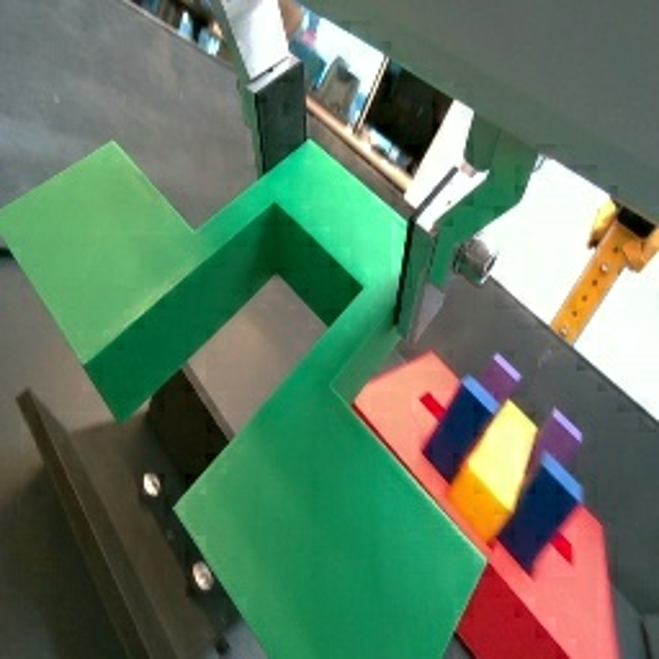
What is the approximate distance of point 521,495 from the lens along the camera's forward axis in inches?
11.74

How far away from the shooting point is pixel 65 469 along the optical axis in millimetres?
178

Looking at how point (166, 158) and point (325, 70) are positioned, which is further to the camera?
point (325, 70)

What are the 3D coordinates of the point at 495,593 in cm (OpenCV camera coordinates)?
(12.0, 13.7, 27.5)

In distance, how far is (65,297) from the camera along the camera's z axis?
0.395 ft

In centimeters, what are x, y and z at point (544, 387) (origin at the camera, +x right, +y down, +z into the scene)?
(29.4, 5.8, 52.8)

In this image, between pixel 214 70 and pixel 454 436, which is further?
pixel 214 70

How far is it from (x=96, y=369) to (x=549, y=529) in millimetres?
299

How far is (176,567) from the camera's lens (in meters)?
0.211

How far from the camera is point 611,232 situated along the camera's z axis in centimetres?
53.0

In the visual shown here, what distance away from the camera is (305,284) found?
15.8cm

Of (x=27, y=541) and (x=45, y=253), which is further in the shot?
(x=27, y=541)

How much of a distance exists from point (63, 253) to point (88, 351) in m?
0.032

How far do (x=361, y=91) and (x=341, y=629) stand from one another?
9.708 feet

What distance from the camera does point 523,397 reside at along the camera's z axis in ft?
1.771

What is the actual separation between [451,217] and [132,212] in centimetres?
10.5

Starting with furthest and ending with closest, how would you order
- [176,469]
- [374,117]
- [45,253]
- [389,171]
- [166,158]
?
[374,117] → [389,171] → [166,158] → [176,469] → [45,253]

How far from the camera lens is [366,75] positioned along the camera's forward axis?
8.893ft

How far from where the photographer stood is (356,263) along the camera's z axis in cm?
13.5

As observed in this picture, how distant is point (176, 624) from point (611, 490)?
0.516 metres

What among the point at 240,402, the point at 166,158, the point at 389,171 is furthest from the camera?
the point at 389,171

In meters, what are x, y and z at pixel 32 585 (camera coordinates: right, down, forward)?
(-0.130, 0.087, 0.179)

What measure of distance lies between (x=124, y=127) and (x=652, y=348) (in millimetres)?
773
